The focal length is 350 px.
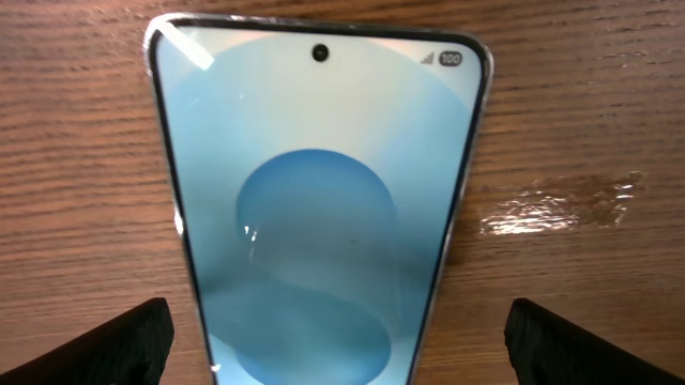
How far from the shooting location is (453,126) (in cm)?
8.4

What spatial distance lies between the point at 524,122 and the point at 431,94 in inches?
1.05

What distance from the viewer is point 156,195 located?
94 mm

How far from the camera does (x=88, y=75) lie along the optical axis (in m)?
0.079

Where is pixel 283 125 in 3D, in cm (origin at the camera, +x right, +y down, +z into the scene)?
(-1.5, -1.6, 8.3)

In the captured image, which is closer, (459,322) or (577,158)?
(577,158)

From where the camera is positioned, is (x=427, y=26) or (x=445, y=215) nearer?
(x=427, y=26)

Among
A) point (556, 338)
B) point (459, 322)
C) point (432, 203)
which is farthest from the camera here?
point (459, 322)

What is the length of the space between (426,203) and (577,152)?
42mm

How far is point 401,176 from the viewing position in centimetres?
9.0

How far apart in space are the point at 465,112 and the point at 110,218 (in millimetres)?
99

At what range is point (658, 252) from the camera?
0.109 metres

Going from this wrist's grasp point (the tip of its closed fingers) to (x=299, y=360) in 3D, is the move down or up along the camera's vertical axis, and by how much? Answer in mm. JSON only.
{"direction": "down", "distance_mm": 27}

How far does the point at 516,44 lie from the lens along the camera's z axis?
0.257ft

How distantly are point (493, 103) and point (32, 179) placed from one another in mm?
121

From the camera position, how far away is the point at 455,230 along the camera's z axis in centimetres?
10.2

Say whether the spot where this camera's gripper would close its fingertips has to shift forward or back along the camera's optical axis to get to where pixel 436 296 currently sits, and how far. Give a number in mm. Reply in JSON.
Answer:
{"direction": "forward", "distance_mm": 19}

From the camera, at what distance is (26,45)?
0.076 metres

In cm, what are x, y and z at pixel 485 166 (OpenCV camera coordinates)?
(3.8, -0.7, 9.3)

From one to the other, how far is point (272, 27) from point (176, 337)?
10.7cm

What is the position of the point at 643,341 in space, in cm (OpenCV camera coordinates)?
(11.3, 5.6, 13.0)

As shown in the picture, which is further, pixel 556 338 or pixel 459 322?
pixel 459 322

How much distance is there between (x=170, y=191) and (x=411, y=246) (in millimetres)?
69

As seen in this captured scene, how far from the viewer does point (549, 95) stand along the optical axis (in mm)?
84

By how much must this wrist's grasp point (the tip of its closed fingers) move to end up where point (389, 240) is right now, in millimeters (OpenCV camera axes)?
(14, -20, 5)

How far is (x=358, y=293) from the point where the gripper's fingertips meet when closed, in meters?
0.015

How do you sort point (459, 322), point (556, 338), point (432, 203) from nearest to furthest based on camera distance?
point (556, 338)
point (432, 203)
point (459, 322)
